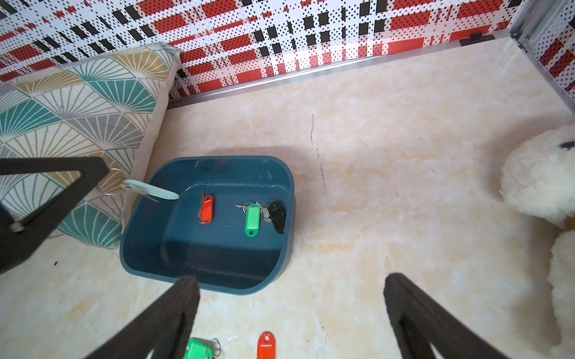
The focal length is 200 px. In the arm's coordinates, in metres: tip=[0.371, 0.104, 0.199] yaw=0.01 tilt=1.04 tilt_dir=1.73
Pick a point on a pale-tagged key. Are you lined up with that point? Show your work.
Pale-tagged key: at (152, 191)
Where the gripper would land, going straight down: (326, 303)
Offset right in the image ≈ -0.228 m
Offset up in the image ≈ 0.126 m
Image right, in the arm's axes = (cos(yaw), sin(yaw)) = (cos(0.01), sin(0.01)) = (1.000, 0.010)
Image up, in the arm's axes = (-sin(yaw), cos(yaw)) = (-0.010, 1.000)
Move = offset right × image right + offset up × image up = -0.228 × (1.000, 0.010) + 0.126 × (-0.010, 1.000) = (-0.229, 0.124) m
Target = tip + move = (0.371, 0.104) + (-0.229, 0.124) = (0.142, 0.228) m
Length of the move = √((-0.229)² + 0.124²) = 0.260 m
Lined up (within 0.02 m)? 0.260 ≥ 0.02, so no
